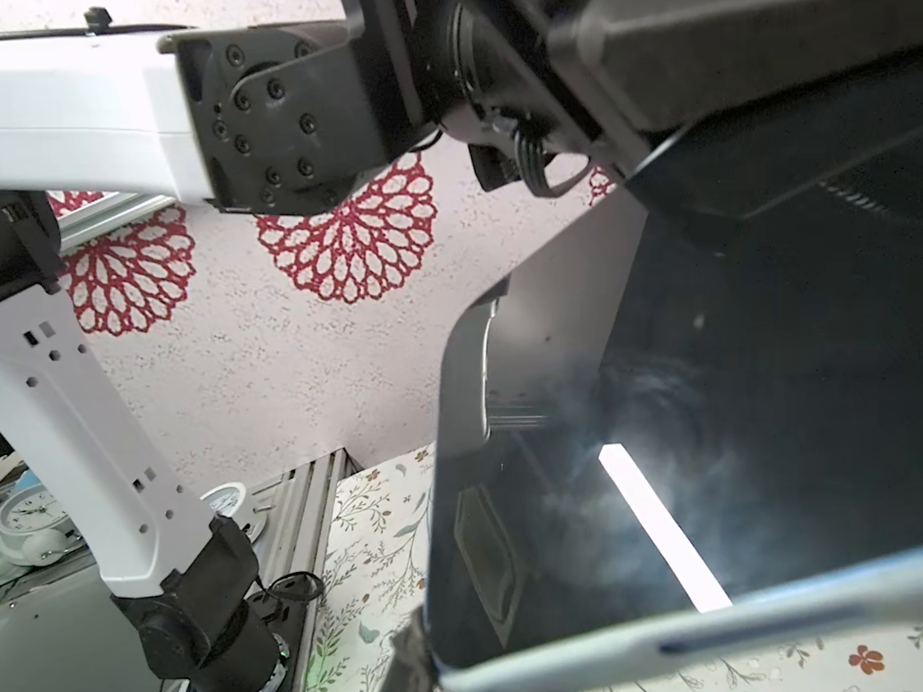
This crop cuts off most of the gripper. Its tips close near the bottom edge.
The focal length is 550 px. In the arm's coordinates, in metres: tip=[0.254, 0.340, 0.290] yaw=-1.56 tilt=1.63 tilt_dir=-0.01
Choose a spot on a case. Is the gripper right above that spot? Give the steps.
Case: at (805, 583)
Going straight down, the gripper lands at: (481, 670)
Error right in the picture ≈ 0.044 m
Error up in the picture ≈ -0.028 m (measured in the arm's xy plane; from this camera angle, the point appears above the landing spot)
Picture right, in the arm's axes = (cos(yaw), sin(yaw)) = (cos(-1.56), sin(-1.56)) = (0.011, -1.000)
Picture up, in the arm's axes = (-sin(yaw), cos(yaw)) = (1.000, 0.011)
Move = error right * picture right + error up * picture up = 0.044 * (0.011, -1.000) + (-0.028) * (1.000, 0.011) = (-0.028, -0.044) m
Goal = tip + move = (0.254, 0.340) + (-0.028, -0.044) = (0.226, 0.296) m
Length of the move = sqrt((-0.028)^2 + (-0.044)^2) = 0.052 m
Lined up (within 0.02 m)? 0.052 >= 0.02, so no
